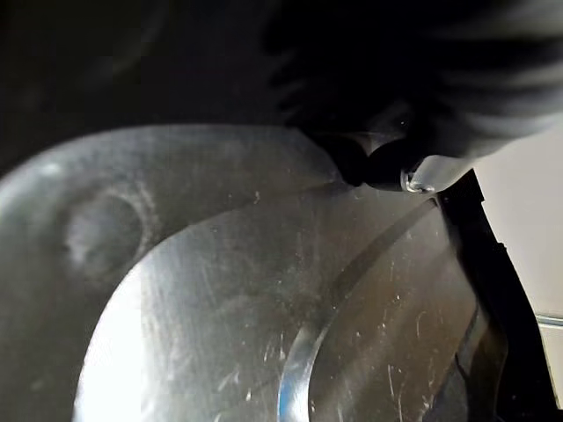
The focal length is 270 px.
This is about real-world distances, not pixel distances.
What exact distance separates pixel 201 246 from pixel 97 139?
0.113 ft

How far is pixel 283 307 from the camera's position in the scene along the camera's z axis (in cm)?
8.2

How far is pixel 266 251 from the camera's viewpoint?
8.0 cm

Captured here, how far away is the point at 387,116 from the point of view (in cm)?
8.4

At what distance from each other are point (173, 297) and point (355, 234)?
6.8 cm

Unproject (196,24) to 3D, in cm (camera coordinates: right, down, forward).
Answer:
(-2.3, -4.8, 6.6)

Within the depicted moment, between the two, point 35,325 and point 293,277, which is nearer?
point 35,325

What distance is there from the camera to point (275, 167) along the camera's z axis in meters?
0.083

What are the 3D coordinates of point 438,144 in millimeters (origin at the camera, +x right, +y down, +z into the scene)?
(39, -19, 70)

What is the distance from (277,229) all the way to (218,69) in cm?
4.7

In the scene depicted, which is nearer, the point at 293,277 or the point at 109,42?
the point at 109,42

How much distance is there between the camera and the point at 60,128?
0.066 metres

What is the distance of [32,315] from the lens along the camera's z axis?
52mm

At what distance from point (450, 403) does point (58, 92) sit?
0.627 feet

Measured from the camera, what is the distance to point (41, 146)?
63 millimetres

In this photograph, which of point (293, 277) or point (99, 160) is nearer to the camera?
point (99, 160)

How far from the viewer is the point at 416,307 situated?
5.05 inches

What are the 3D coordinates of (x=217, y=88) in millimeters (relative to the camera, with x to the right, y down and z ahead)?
(-19, -35, 71)

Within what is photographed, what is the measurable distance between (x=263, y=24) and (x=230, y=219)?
0.171 feet

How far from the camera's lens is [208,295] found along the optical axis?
0.223ft

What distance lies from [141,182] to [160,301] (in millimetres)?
28
